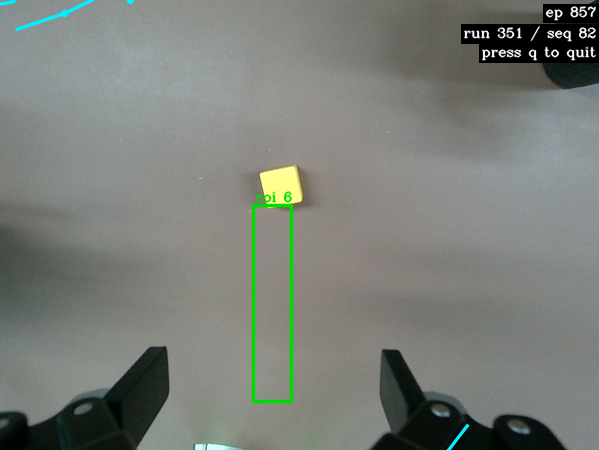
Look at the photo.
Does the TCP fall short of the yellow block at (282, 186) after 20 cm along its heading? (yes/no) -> Yes.
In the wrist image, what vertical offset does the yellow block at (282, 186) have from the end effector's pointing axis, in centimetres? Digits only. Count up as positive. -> +7.6
